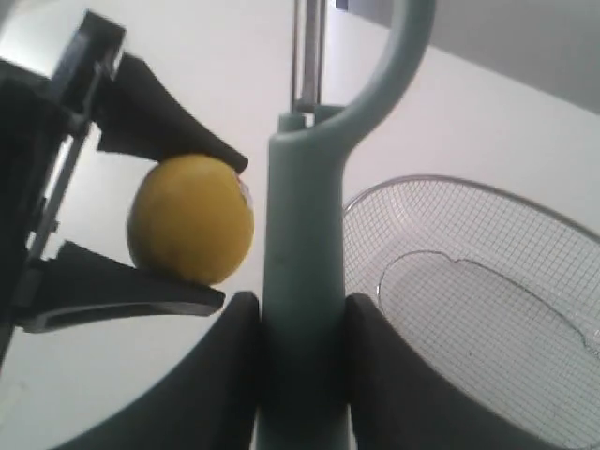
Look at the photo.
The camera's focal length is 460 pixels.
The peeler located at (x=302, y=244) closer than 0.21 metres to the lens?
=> yep
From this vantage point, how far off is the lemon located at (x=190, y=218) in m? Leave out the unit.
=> 0.193
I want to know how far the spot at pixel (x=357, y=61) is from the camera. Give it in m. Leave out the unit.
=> 0.711
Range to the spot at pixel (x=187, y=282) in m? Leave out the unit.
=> 0.195
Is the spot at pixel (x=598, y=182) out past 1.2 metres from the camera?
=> nope
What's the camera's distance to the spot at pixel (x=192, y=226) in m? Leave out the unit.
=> 0.192
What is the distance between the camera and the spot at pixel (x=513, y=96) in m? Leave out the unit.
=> 0.635
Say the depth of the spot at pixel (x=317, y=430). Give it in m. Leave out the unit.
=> 0.100
